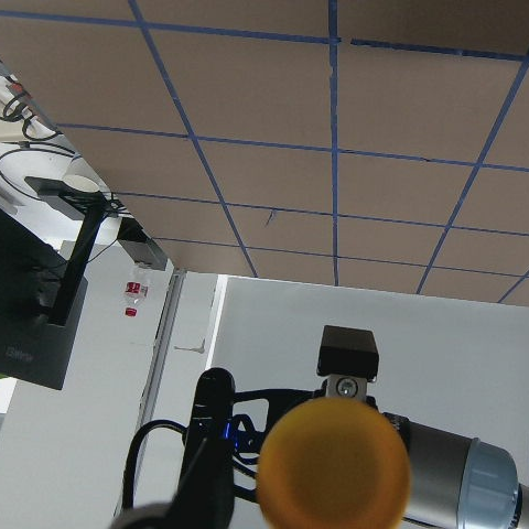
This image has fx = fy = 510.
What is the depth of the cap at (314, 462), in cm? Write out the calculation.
True size ~ 5.2 cm
Edge pixels: (258, 462), (409, 462)
Size in pixels = 409 - 258 = 151 px
Depth = focal length * true size / size in pixels = 510 * 5.2 / 151 = 17.6 cm
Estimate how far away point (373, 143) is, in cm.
82.7
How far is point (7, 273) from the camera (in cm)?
113.1
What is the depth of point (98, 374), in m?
2.34
